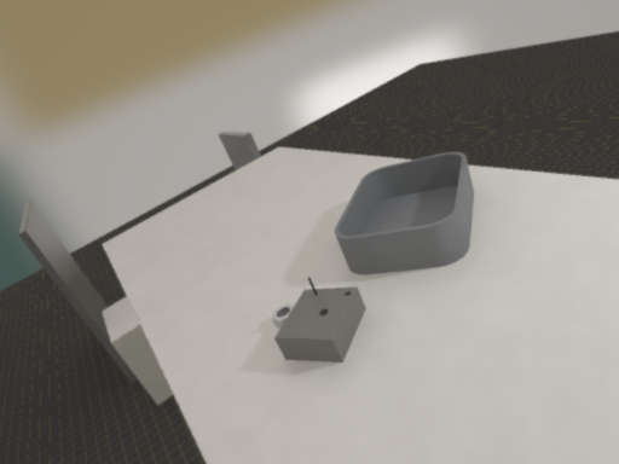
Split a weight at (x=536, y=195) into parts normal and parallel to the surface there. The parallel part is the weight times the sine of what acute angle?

~0°

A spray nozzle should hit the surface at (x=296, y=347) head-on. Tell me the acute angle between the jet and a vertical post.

~90°

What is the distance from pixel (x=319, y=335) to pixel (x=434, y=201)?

~43.4cm

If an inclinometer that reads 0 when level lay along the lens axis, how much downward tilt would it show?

~25°

